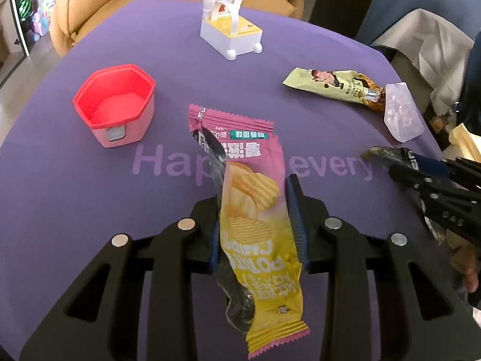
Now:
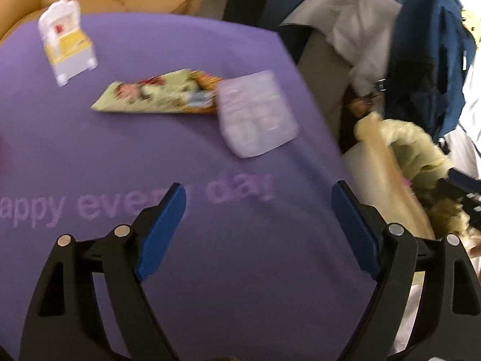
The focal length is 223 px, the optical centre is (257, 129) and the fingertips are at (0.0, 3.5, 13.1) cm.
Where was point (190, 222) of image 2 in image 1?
[371, 188]
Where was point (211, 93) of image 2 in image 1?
[378, 92]
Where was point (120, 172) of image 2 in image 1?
[321, 140]
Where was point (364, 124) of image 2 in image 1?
[457, 131]
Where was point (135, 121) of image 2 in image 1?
[319, 102]
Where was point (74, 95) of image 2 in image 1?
[249, 70]
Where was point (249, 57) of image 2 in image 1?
[371, 69]
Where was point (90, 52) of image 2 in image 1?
[259, 37]
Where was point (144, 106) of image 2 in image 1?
[334, 92]
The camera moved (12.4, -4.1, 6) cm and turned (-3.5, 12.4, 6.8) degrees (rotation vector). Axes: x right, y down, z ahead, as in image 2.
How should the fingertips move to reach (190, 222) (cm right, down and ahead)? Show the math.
Same point in image 1: (371, 188)
Lens distortion: too large to triangulate
Estimated depth ≈ 14.8 cm
Right of the camera ≈ -4.9 cm
Down from the camera ≈ 6.8 cm
From the fingertips = (right, down, depth) - fingertips = (-4.9, 6.8, 14.8) - (0.0, 3.5, 13.1) = (-4.9, 3.3, 1.7) cm
Would the fingertips close on that exact spot? no
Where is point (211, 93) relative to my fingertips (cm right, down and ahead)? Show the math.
Same point in image 1: (378, 92)
Lens distortion: too large to triangulate
Estimated depth ≈ 19.3 cm
Right of the camera = (x - centre x) · depth / focal length = (211 - 257) · 19.3 / 223 = -4.0 cm
Down from the camera = (y - centre y) · depth / focal length = (93 - 129) · 19.3 / 223 = -3.1 cm
From the fingertips = (right, down, depth) - fingertips = (-4.0, -3.1, 19.3) - (0.0, 3.5, 13.1) = (-4.0, -6.6, 6.2) cm
Would the fingertips close on that exact spot? no
